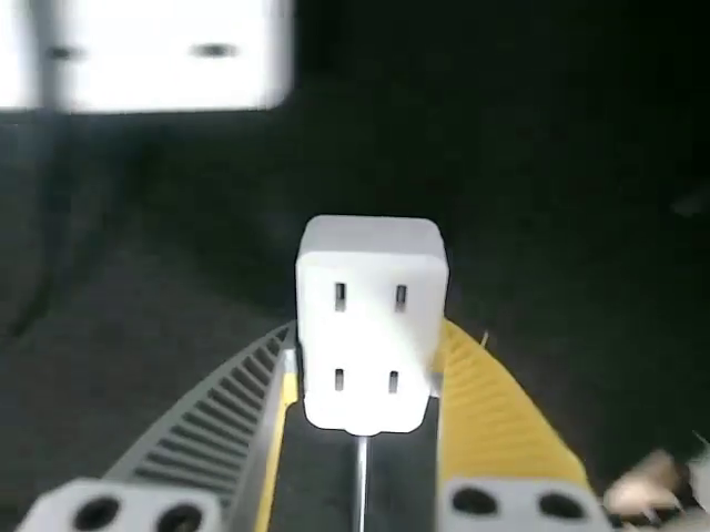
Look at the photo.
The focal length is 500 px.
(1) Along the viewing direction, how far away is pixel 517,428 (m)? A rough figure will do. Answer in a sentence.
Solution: Pixel 517,428 lies at roughly 0.09 m from the camera.
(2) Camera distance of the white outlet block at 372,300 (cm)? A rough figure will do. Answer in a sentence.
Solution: The white outlet block at 372,300 sits 11 cm from the camera.
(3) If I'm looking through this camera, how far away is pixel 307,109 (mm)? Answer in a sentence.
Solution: Pixel 307,109 has a depth from the camera of 104 mm.
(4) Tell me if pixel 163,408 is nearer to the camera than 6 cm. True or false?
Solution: false
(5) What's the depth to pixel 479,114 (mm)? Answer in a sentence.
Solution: Pixel 479,114 lies at roughly 108 mm from the camera.
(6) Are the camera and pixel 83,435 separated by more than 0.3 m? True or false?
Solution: false
